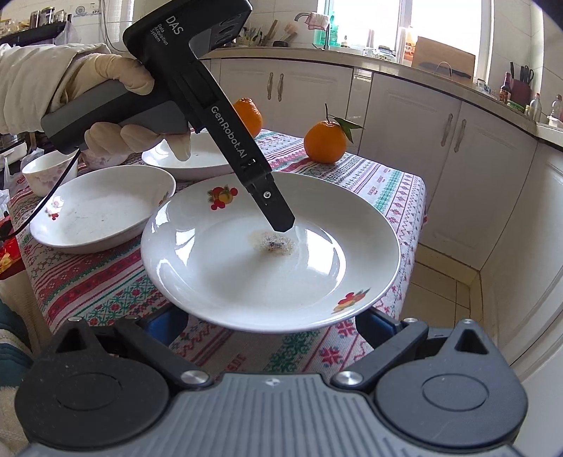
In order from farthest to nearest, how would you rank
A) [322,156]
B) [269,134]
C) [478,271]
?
[478,271]
[269,134]
[322,156]

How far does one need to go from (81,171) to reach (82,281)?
30.7 cm

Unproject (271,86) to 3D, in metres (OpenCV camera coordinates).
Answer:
(-0.005, -0.762, 1.133)

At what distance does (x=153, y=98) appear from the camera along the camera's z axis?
15.0 centimetres

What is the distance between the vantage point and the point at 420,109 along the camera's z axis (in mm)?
825

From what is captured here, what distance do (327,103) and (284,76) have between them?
253 mm

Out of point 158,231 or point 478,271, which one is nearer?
point 158,231

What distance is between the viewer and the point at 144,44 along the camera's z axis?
123mm

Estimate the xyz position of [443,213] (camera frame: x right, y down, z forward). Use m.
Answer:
(0.751, -0.121, 0.969)

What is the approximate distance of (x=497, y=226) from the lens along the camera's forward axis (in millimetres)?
828

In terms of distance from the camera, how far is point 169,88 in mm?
143

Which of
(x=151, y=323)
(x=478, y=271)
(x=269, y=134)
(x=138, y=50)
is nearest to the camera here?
(x=151, y=323)

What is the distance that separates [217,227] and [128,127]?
0.341ft

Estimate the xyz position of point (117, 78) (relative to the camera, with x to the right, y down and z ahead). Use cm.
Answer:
(-11.0, -11.6, 13.6)

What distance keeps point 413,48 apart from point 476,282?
1280 mm

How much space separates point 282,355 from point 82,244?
181 mm

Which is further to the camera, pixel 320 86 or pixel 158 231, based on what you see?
pixel 320 86

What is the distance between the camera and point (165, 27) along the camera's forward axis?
0.115m

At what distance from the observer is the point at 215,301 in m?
0.140

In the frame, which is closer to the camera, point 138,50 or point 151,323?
point 151,323

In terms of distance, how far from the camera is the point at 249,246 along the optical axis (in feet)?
0.593

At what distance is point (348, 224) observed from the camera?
19.3cm

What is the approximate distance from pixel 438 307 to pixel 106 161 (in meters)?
1.189
